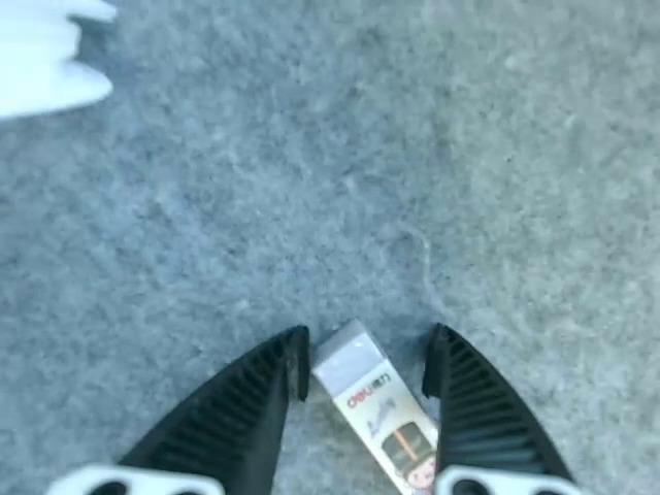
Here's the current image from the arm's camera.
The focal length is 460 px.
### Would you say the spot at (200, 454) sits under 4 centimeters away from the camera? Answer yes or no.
no

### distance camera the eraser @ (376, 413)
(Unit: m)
0.109 meters

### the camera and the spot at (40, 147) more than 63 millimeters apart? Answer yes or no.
yes

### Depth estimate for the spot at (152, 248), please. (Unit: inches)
4.5 inches

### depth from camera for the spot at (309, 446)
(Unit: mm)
121 millimeters

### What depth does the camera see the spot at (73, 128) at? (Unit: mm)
109 millimeters

